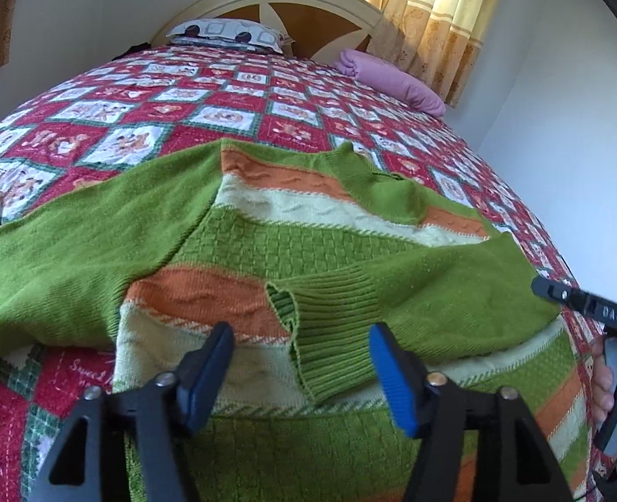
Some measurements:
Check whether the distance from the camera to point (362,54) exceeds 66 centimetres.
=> Yes.
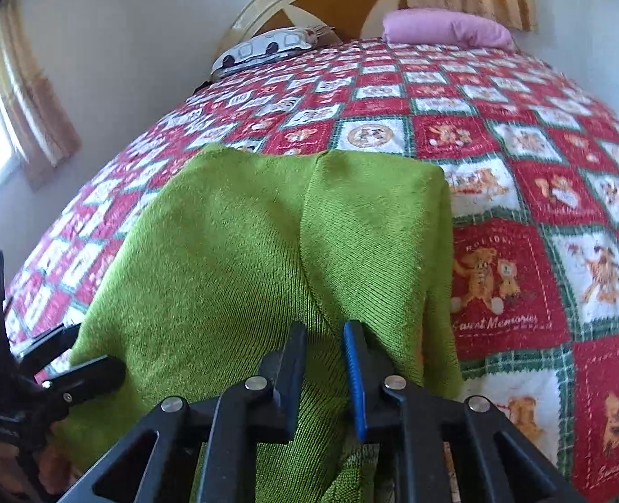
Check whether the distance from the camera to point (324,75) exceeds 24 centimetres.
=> Yes.
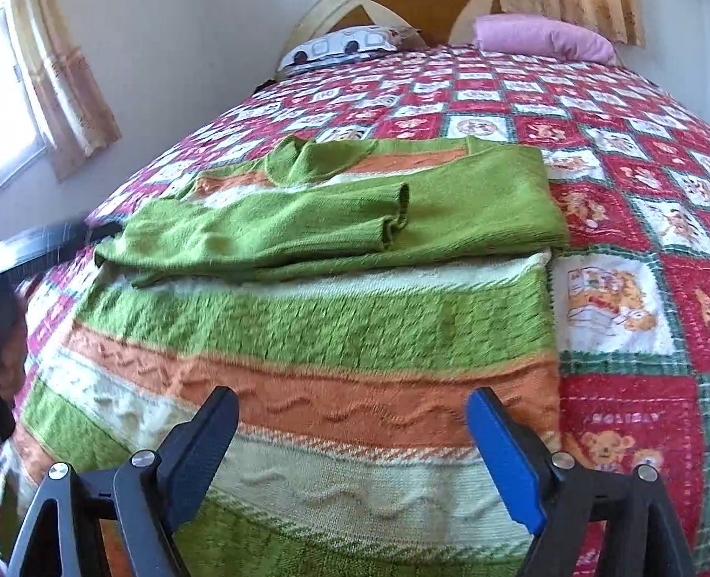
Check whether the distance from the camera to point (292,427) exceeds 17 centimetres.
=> No.
